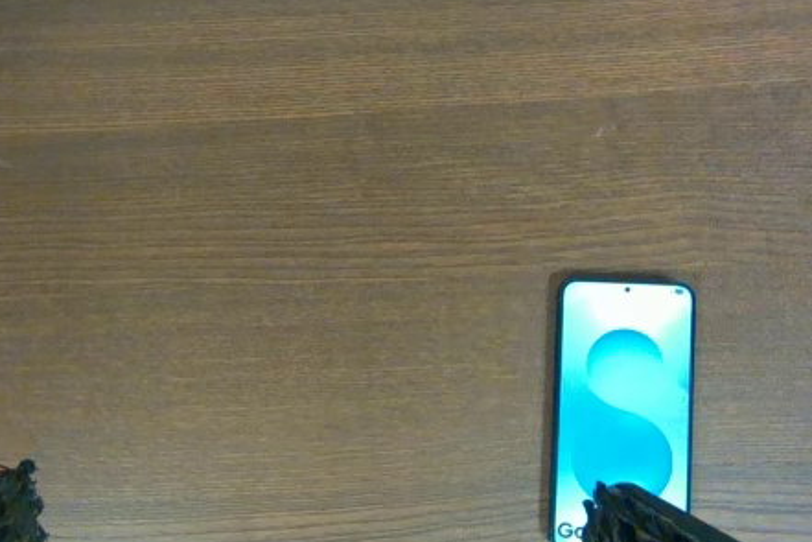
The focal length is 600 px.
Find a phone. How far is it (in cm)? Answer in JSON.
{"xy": [625, 318], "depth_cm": 34.4}
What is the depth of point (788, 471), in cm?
34.2
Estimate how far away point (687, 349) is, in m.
0.339
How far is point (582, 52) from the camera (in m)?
0.364
